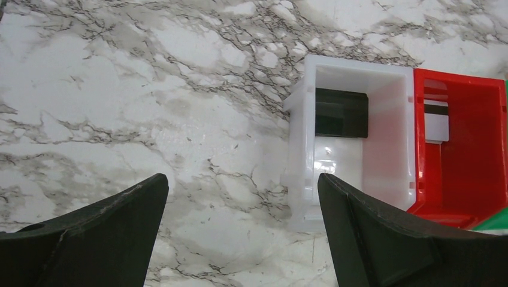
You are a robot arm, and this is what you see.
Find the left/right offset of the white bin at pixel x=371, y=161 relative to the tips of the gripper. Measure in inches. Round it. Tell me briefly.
It comes to 6 inches right.
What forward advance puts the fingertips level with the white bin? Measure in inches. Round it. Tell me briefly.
Something like 4 inches.
